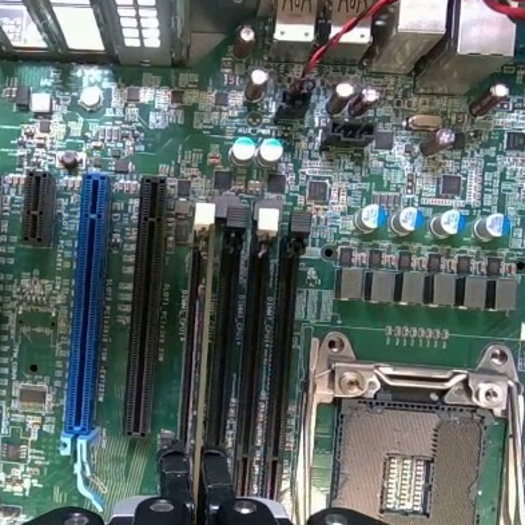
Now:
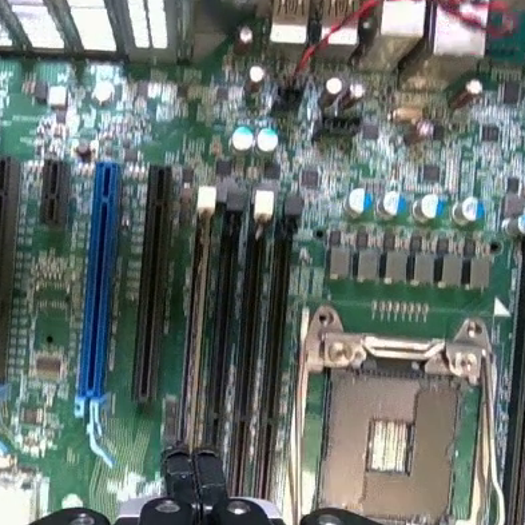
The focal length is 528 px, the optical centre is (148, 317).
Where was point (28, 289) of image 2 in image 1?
[10, 313]
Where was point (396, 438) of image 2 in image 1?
[413, 476]
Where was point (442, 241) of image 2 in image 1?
[464, 259]
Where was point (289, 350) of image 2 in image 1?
[295, 380]
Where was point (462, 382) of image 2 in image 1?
[486, 414]
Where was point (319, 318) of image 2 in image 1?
[329, 345]
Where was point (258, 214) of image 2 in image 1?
[261, 231]
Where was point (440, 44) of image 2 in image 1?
[464, 43]
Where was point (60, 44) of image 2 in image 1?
[43, 45]
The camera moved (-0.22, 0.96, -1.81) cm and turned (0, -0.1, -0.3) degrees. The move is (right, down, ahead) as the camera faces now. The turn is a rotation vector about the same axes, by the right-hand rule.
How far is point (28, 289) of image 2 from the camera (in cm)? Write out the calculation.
Same point in image 1: (10, 313)
Lens distortion: small
Corrected for the turn = (10, 313) rotated by (0, 0.1, 0.3) degrees = (11, 312)
Shift in y = 312 - 289 = 23 px
Pixels from centre = 312 - 317 = -5 px
Depth = (focal length * move down - pixels from centre * move ahead) / shift = (528 * 0.96 - (-5) * (-1.81)) / 23 = (506.88 - 9.05) / 23 = 497.83 / 23 = 21.6 cm
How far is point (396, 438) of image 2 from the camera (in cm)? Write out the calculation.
Same point in image 1: (413, 476)
Lens distortion: small
Corrected for the turn = (413, 476) rotated by (0, 0.1, 0.3) degrees = (413, 478)
Shift in y = 478 - 438 = 40 px
Pixels from centre = 478 - 317 = 161 px
Depth = (focal length * move down - pixels from centre * move ahead) / shift = (528 * 0.96 - 161 * (-1.81)) / 40 = (506.88 - (-291.41)) / 40 = 798.29 / 40 = 20.0 cm
